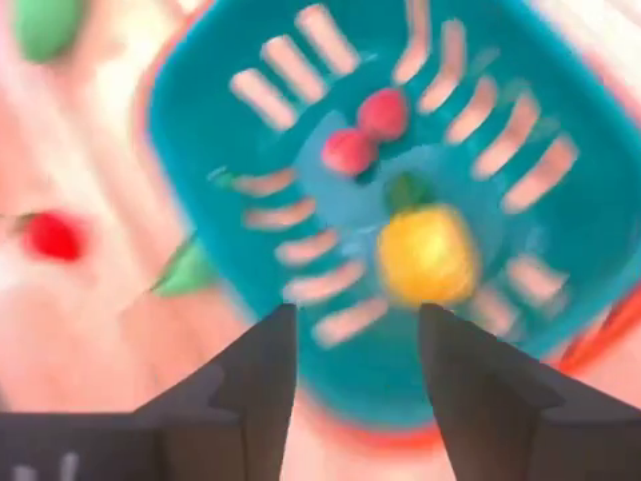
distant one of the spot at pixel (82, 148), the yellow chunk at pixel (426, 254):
The spot at pixel (82, 148)
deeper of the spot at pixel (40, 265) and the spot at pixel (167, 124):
The spot at pixel (40, 265)
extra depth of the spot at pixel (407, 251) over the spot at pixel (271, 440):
15 cm
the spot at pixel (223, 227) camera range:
22 cm
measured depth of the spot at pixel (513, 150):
24 cm
